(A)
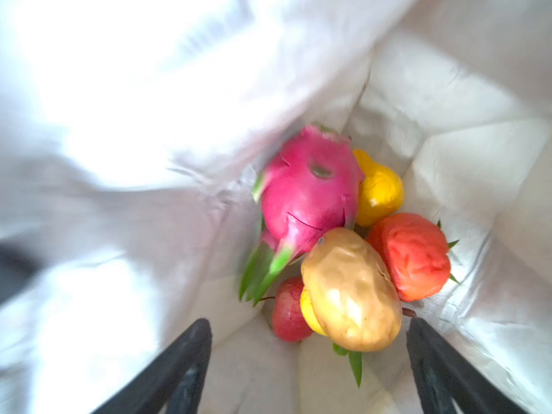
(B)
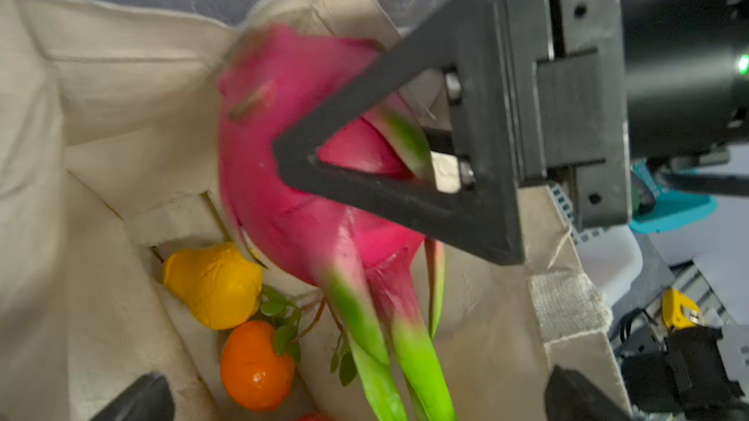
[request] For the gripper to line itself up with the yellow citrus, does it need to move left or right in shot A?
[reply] right
